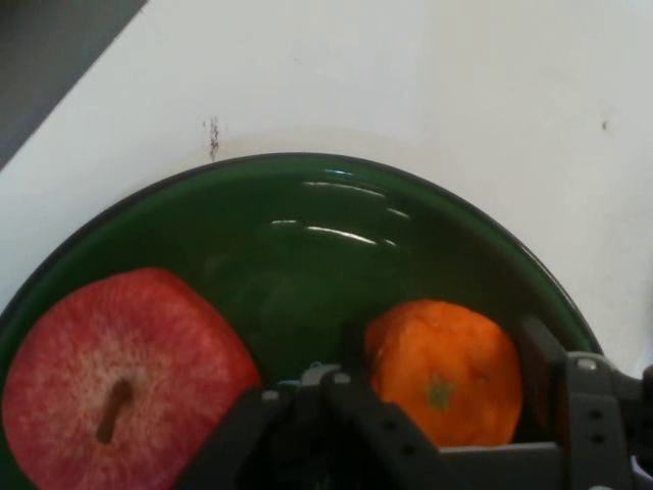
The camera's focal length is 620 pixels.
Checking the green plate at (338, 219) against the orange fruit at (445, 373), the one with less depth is the orange fruit.
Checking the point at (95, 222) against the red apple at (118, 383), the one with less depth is the red apple at (118, 383).
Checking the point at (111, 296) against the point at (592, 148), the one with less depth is the point at (111, 296).
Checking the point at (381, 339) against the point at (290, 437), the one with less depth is the point at (290, 437).
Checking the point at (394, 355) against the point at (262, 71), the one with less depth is the point at (394, 355).
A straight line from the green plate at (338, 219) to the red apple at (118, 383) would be 9.9 cm long.
